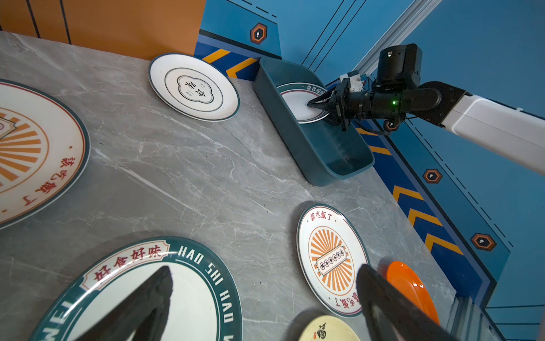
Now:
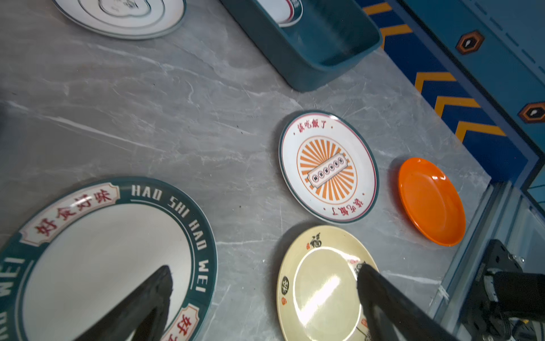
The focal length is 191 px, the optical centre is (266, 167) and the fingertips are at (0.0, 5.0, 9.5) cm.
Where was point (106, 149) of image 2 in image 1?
[160, 206]
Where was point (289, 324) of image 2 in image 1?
out of view
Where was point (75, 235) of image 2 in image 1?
[122, 286]
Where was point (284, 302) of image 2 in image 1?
out of view
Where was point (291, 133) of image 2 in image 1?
[306, 220]
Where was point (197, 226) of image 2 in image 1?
[227, 297]
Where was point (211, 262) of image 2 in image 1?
[236, 338]
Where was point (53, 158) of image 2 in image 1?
[117, 206]
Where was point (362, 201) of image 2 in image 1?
[359, 296]
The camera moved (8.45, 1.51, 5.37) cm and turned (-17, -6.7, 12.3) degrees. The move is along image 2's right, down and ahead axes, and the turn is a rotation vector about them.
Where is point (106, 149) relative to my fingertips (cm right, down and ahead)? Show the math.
Same point in image 1: (160, 206)
Lens distortion: small
Corrected for the turn = (160, 206) rotated by (17, 6.7, -12.3) degrees = (194, 166)
Parallax in x = 194 - 106 = 88 px
Pixels from centre = 194 - 266 = -72 px
Depth = (focal length * move right - pixels from centre * move ahead) / parallax = (191 * 8.45 - (-72) * 5.37) / 88 = (1613.95 - (-386.64)) / 88 = 2000.59 / 88 = 22.7 cm
Right of the camera: about -19.1 cm
Down from the camera: about -2.0 cm
Offset = (right, down, depth) - fingertips = (-19.1, -2.0, 22.7) - (0.0, 5.0, 9.5) = (-19.1, -7.0, 13.2) cm
If I closed now, would that point be between the fingertips? no
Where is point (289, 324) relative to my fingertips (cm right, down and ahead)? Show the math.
Same point in image 1: out of view, so can't triangulate
Depth: about 21.7 cm
Right of the camera: about 2.6 cm
Down from the camera: about 16.7 cm
Offset = (right, down, depth) - fingertips = (2.6, 16.7, 21.7) - (0.0, 5.0, 9.5) = (2.6, 11.7, 12.2) cm
If I closed now, would that point be between the fingertips? no
